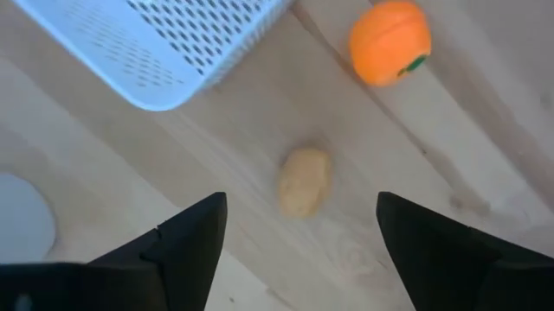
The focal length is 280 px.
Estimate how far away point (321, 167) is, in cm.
22.2
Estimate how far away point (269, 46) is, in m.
0.221
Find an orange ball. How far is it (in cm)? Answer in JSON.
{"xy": [391, 34], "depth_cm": 17.4}
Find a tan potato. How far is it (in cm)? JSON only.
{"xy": [305, 182], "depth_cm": 21.9}
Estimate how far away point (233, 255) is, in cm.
26.3
